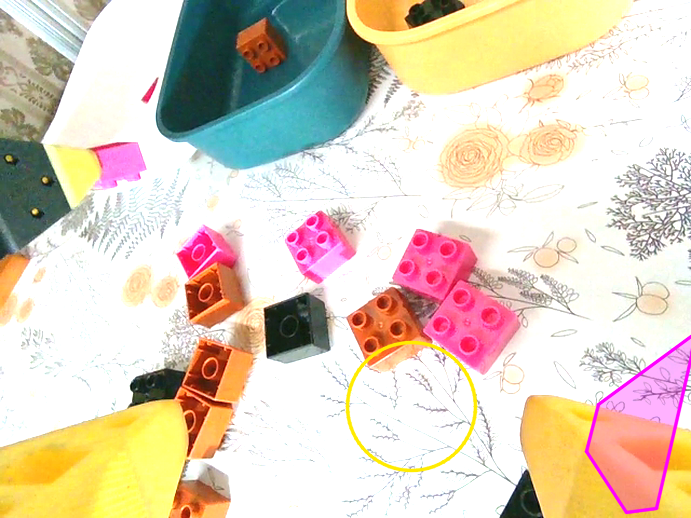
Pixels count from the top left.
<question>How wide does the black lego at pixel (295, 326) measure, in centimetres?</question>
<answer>3.8 centimetres</answer>
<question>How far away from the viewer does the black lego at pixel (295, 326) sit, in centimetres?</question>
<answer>23.9 centimetres</answer>
